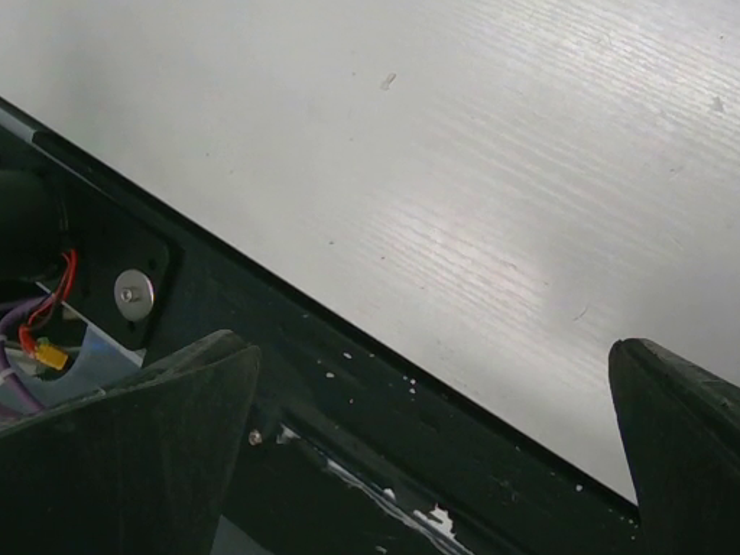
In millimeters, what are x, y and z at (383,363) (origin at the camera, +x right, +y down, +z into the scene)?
(7, 41, 301)

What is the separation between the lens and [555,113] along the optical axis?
24.9cm

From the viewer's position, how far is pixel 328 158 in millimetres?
304

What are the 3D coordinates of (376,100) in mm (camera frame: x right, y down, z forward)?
(4, -82, 289)

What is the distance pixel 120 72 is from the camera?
366 millimetres

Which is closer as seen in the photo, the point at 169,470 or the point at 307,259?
the point at 169,470

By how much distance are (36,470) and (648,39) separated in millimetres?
240

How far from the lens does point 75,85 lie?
1.262ft

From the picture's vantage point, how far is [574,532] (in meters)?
0.262

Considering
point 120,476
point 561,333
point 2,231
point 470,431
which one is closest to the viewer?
point 120,476

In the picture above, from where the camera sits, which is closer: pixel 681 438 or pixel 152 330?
pixel 681 438

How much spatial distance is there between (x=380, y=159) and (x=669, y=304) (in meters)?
0.142

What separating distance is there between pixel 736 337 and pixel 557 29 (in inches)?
5.55

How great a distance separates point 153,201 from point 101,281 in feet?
0.187

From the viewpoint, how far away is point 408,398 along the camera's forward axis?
11.65 inches

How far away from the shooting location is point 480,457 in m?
0.280

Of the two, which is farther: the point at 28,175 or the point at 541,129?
the point at 28,175

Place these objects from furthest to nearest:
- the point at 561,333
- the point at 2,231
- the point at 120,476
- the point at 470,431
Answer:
the point at 2,231 > the point at 470,431 > the point at 561,333 > the point at 120,476

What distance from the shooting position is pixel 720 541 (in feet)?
0.285

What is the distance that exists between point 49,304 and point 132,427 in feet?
1.091

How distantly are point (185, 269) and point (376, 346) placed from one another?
12.2 cm

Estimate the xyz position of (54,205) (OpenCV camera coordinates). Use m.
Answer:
(-0.178, -0.041, 0.375)

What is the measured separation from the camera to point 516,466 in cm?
27.2
